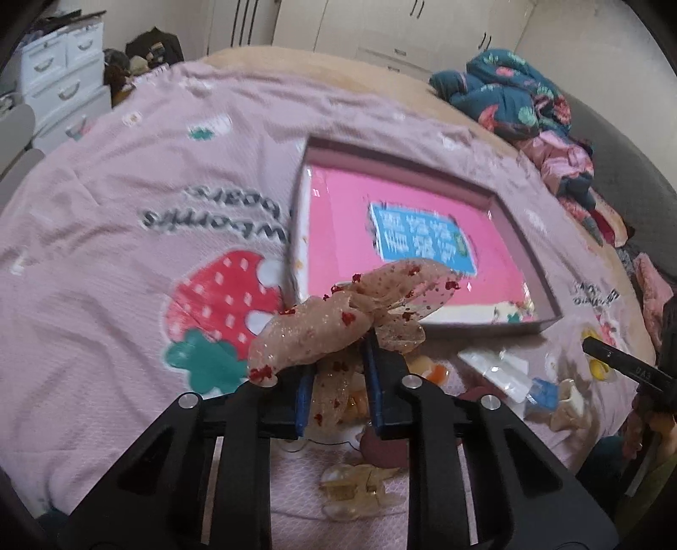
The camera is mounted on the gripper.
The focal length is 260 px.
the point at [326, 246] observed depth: 22.9 cm
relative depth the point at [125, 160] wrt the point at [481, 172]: -23.5 cm
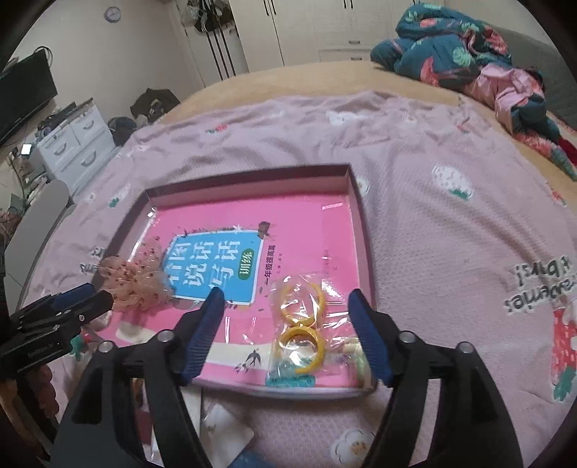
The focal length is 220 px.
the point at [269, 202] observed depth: 27.0 cm
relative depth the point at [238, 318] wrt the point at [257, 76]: -85.8 cm
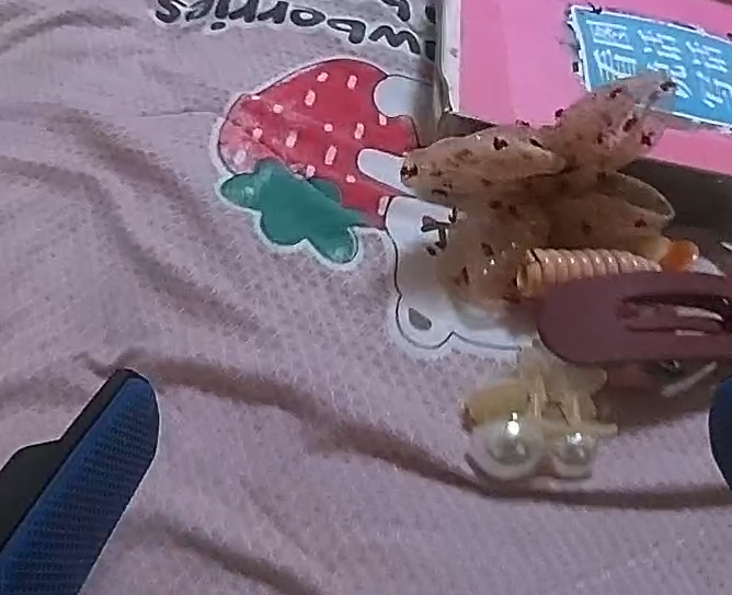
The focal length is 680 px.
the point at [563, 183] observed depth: 23.5 cm
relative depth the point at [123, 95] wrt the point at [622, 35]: -6.8 cm
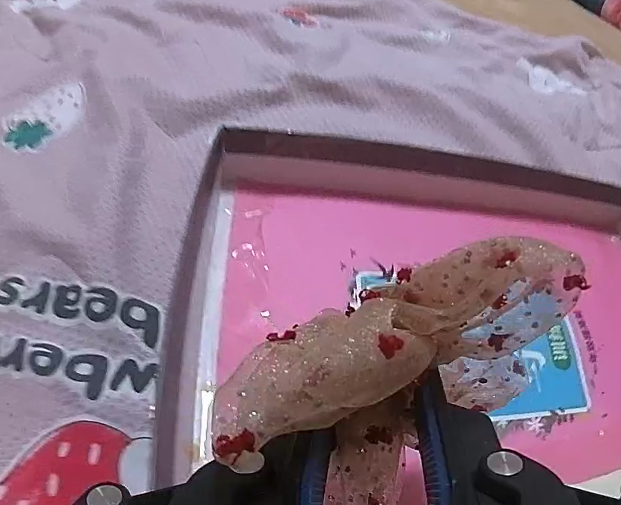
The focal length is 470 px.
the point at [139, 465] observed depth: 16.7 cm
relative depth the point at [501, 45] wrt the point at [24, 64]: 14.8 cm
